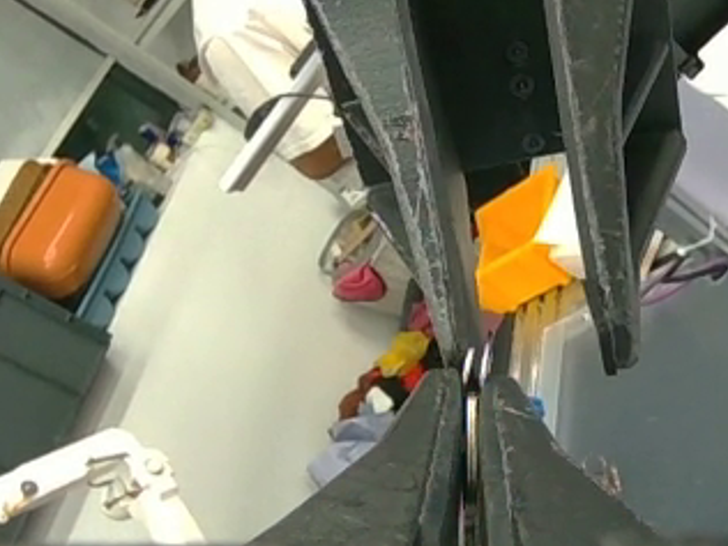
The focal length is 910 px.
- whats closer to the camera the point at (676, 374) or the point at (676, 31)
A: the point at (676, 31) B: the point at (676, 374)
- A: the point at (676, 31)
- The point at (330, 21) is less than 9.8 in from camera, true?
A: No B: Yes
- B: Yes
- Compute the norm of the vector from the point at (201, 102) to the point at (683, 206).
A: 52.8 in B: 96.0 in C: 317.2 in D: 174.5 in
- B: 96.0 in
